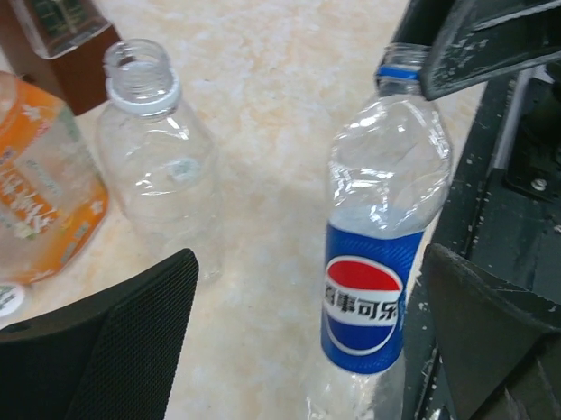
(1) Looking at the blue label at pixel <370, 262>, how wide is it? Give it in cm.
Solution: ~4.0 centimeters.
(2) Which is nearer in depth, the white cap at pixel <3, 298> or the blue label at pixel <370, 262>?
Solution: The blue label.
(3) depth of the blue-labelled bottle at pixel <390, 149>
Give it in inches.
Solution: ~7.1 inches.
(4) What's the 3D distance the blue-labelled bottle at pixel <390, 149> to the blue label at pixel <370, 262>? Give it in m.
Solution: ~0.054 meters.
